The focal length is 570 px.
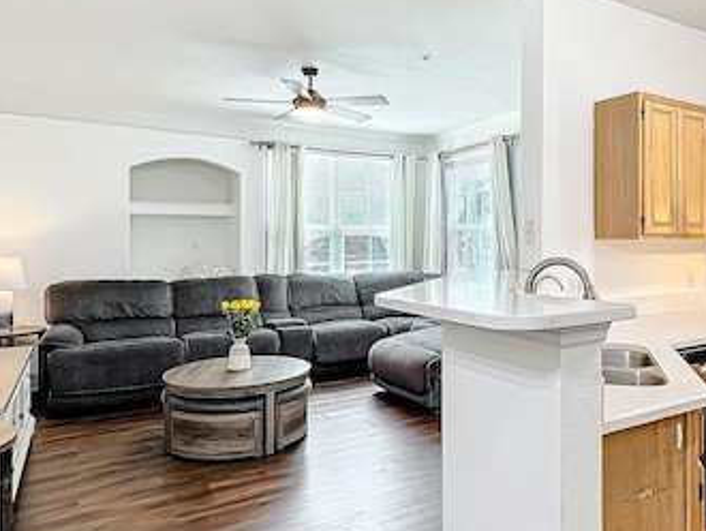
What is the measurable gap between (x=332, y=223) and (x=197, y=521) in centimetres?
471

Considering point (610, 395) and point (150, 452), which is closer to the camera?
point (610, 395)

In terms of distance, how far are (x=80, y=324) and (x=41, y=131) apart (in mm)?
1886

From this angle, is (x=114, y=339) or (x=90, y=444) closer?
(x=90, y=444)

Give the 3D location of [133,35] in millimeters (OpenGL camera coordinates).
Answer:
(-1404, 1535, -4032)

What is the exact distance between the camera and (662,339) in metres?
2.47

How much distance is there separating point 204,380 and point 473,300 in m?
2.94

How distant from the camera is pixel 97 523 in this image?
307cm

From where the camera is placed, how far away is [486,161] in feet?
21.8

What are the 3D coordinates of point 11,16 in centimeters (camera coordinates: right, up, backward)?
(-201, 151, -378)

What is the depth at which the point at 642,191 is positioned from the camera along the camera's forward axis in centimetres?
278

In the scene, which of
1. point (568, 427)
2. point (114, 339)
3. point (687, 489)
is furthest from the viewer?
point (114, 339)

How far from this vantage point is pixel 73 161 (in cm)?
610

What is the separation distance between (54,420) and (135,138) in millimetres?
2884

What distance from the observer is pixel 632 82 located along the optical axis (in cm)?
312

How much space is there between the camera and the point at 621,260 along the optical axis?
10.5 ft

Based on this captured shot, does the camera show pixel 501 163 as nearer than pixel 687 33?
No

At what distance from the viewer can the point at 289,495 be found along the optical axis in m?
3.26

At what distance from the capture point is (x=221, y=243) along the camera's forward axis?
7.14 meters

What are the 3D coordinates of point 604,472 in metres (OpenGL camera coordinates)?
(0.64, -0.52, -1.37)

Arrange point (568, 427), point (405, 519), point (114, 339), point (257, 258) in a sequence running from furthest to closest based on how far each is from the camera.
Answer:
point (257, 258)
point (114, 339)
point (405, 519)
point (568, 427)

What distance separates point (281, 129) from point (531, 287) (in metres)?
5.07

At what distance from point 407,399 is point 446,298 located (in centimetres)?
349
